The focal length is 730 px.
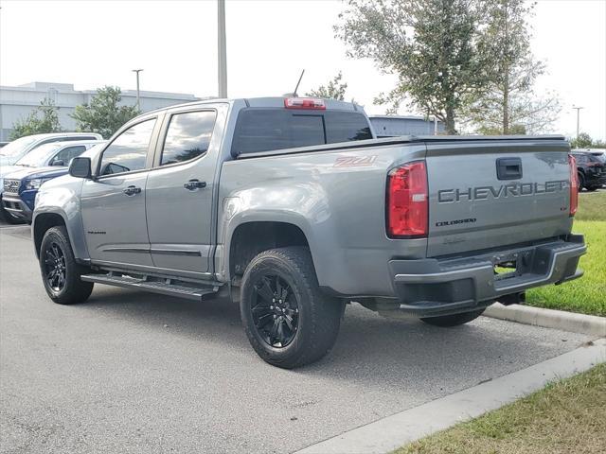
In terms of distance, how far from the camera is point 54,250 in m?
7.95

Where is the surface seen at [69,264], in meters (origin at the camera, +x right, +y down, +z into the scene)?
(-2.43, 0.39, 7.63)

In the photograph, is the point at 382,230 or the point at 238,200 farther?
the point at 238,200

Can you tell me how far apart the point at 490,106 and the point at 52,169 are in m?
18.0

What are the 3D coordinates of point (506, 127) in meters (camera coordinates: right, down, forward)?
(7.09, -3.49, 25.62)

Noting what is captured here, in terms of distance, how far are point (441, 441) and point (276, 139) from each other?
3.24 metres

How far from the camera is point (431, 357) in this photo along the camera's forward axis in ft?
18.4

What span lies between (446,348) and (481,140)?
1811 millimetres

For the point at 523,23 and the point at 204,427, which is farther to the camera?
the point at 523,23

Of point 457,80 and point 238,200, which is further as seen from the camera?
point 457,80

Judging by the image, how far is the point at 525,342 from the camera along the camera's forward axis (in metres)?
5.91

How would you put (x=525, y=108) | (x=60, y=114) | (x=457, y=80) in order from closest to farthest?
(x=457, y=80), (x=525, y=108), (x=60, y=114)

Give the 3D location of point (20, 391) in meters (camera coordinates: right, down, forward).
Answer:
(-1.92, 1.11, 4.98)

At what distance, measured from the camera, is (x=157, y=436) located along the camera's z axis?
13.6 ft

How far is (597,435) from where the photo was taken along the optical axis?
3.89 m

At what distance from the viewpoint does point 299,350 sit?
5160 mm

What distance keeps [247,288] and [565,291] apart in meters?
3.15

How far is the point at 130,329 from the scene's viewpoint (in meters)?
6.75

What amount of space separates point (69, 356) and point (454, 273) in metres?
3.16

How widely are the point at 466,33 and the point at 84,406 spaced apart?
62.1ft

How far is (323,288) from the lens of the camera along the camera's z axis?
5.02 meters

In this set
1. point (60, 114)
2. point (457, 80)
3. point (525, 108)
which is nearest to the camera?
point (457, 80)

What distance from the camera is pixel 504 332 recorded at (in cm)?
627
